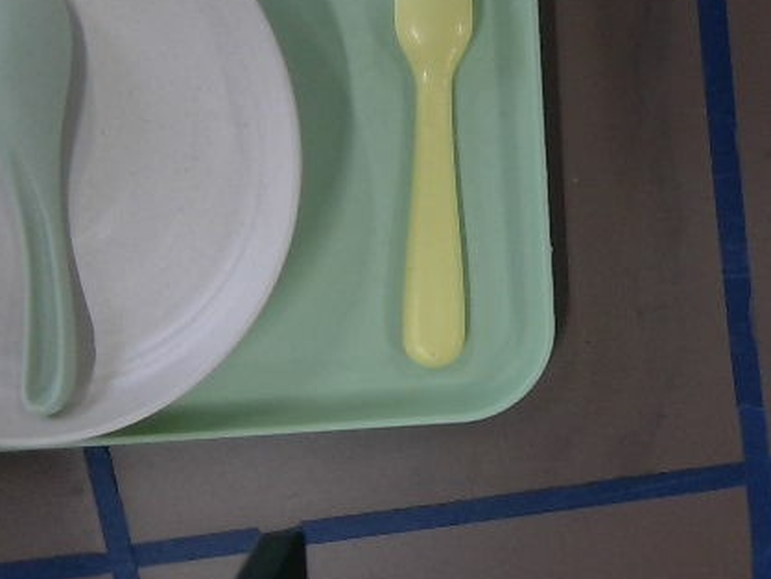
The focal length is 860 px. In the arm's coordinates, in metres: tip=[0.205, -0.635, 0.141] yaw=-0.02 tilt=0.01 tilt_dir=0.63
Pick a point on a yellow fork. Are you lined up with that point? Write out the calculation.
Yellow fork: at (434, 2)
Spot straight below the gripper: (532, 363)
Error right in the picture ≈ -0.031 m
Error up in the picture ≈ 0.125 m
Picture right, in the arm's axes = (cos(yaw), sin(yaw)) = (cos(-0.02), sin(-0.02)) = (1.000, -0.020)
Picture up, in the arm's axes = (-sin(yaw), cos(yaw)) = (0.020, 1.000)
Move = error right * picture right + error up * picture up = -0.031 * (1.000, -0.020) + 0.125 * (0.020, 1.000) = (-0.029, 0.126) m
Target = tip + move = (0.205, -0.635) + (-0.029, 0.126) = (0.176, -0.509) m
Length of the move = sqrt((-0.029)^2 + 0.126^2) = 0.129 m
Lined up (within 0.02 m)? 0.129 >= 0.02, so no
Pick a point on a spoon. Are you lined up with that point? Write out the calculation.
Spoon: at (17, 21)
Spot straight below the gripper: (532, 363)
Error right in the picture ≈ -0.168 m
Error up in the picture ≈ 0.123 m
Picture right, in the arm's axes = (cos(yaw), sin(yaw)) = (cos(-0.02), sin(-0.02)) = (1.000, -0.020)
Picture up, in the arm's axes = (-sin(yaw), cos(yaw)) = (0.020, 1.000)
Move = error right * picture right + error up * picture up = -0.168 * (1.000, -0.020) + 0.123 * (0.020, 1.000) = (-0.166, 0.126) m
Target = tip + move = (0.205, -0.635) + (-0.166, 0.126) = (0.039, -0.509) m
Length of the move = sqrt((-0.166)^2 + 0.126^2) = 0.208 m
Lined up (within 0.02 m)? 0.208 >= 0.02, so no
